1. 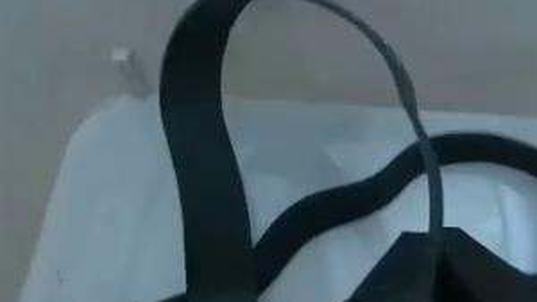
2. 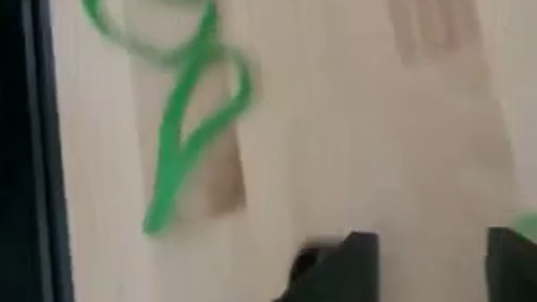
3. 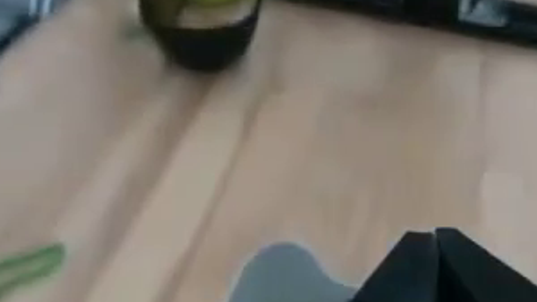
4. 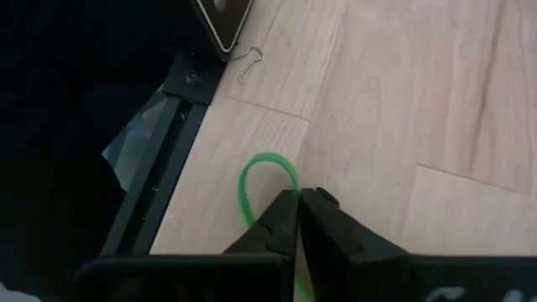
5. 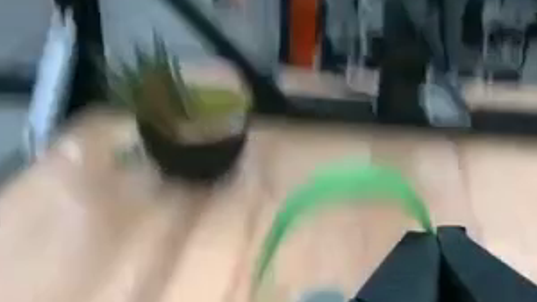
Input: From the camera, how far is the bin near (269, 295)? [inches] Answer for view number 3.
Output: 11.8
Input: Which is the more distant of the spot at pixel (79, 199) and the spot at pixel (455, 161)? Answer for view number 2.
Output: spot at pixel (79, 199)
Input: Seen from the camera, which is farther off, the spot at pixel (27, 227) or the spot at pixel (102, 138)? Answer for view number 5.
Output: spot at pixel (102, 138)
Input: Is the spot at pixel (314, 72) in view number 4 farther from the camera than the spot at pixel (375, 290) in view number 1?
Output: Yes.
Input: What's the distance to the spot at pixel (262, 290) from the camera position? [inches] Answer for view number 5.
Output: 16.4
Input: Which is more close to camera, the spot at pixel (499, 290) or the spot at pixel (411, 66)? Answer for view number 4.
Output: spot at pixel (499, 290)
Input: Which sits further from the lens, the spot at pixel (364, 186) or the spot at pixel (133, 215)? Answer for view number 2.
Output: spot at pixel (133, 215)
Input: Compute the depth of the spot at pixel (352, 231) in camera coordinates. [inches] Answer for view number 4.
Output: 2.7
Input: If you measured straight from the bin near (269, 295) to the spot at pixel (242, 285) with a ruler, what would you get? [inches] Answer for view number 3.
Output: 1.0
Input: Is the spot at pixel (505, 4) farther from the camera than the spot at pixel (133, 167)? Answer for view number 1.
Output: No.
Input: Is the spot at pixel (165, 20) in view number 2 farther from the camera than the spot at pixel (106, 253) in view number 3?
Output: No.
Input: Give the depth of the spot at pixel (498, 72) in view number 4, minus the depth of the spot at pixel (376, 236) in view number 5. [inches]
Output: -14.1
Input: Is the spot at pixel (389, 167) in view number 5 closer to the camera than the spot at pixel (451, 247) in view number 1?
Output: No.
